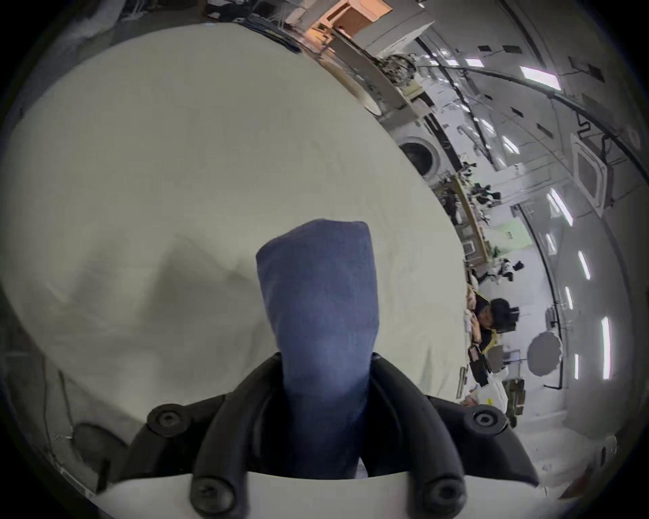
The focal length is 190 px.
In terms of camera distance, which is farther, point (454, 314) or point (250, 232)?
point (454, 314)

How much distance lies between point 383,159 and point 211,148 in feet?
1.881

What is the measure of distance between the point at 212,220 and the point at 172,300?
9.5 cm

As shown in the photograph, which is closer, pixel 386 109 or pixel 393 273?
pixel 393 273

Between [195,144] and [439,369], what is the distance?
836 mm

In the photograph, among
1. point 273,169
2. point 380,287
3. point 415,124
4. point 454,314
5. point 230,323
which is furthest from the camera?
point 415,124

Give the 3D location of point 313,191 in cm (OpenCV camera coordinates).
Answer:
(-1.8, -11.4, 30.6)

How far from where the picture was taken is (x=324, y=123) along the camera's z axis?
396mm

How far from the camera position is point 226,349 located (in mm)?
162

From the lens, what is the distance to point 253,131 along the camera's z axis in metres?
0.246

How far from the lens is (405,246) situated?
20.03 inches

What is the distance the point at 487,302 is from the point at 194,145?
65.74 inches

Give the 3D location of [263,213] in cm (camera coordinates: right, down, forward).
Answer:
(-7.7, -6.0, 23.2)

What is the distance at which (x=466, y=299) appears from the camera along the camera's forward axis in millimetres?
1010

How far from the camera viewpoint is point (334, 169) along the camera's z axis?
1.194 feet

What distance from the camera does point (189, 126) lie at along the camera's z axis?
0.172 metres

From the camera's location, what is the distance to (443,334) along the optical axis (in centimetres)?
59.3

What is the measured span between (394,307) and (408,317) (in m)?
0.076

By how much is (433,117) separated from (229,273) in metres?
1.607

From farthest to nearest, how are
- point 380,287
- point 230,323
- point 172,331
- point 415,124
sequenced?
point 415,124 → point 380,287 → point 230,323 → point 172,331

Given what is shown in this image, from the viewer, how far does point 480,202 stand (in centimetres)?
338.8

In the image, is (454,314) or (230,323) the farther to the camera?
(454,314)

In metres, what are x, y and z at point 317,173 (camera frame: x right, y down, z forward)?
(-0.013, -0.156, 0.324)
